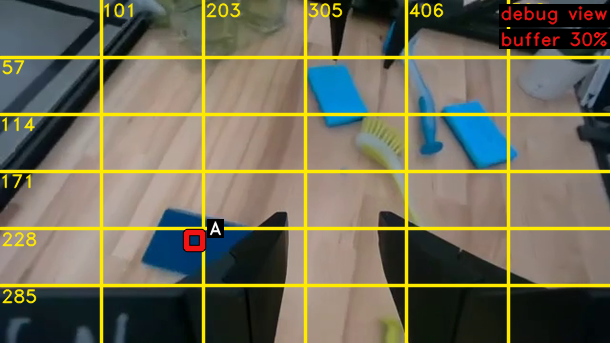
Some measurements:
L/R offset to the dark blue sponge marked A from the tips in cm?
Left: 13.1 cm
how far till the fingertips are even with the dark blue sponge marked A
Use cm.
About 18.7 cm
